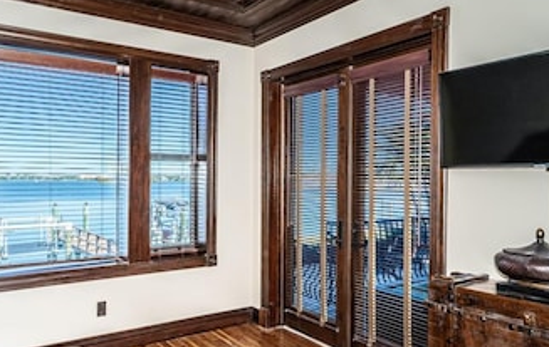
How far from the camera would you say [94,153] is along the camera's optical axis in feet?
11.7

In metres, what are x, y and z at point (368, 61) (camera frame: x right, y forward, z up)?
(0.66, 3.55, 0.82)

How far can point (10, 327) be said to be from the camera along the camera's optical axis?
9.83 ft

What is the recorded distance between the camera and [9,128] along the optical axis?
314 cm

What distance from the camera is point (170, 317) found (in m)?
3.87

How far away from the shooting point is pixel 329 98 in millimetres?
3892

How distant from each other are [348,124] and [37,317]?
2.88m

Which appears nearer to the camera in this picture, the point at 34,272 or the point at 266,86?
the point at 34,272

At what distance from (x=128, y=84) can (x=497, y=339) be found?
3.20m

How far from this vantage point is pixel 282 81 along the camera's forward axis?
4384 millimetres

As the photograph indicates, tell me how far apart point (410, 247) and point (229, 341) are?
1.78m

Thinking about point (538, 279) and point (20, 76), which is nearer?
point (538, 279)

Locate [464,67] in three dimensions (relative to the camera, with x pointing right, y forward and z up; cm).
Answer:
(102, 274, 57)

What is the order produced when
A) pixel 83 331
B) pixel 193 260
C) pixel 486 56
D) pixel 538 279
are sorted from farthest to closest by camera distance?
pixel 193 260, pixel 83 331, pixel 486 56, pixel 538 279

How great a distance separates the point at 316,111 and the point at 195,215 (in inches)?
57.4

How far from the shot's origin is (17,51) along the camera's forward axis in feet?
10.5

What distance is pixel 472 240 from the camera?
9.31ft

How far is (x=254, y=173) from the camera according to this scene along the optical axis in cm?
456

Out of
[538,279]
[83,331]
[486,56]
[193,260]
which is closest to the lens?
[538,279]

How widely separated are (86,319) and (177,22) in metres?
2.73

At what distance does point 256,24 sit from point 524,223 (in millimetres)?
2956

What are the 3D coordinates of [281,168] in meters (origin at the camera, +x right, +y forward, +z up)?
(0.03, 4.33, 0.03)

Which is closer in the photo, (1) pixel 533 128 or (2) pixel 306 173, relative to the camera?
(1) pixel 533 128
